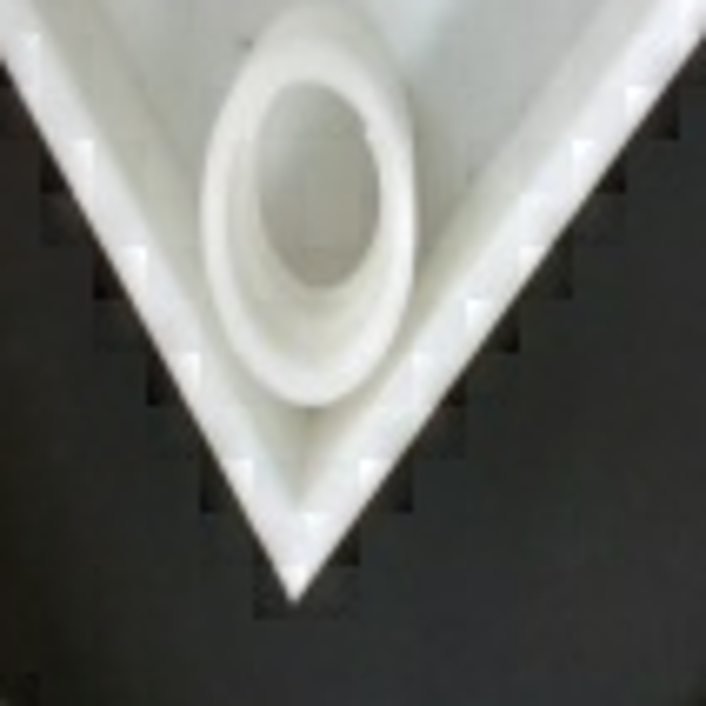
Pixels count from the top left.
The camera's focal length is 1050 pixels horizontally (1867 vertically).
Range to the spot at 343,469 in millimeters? 188
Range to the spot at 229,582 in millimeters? 206
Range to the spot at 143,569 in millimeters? 206
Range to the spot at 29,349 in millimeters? 199
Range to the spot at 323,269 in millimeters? 194
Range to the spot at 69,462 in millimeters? 202
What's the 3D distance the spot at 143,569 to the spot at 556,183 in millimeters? 91
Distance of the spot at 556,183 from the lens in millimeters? 169
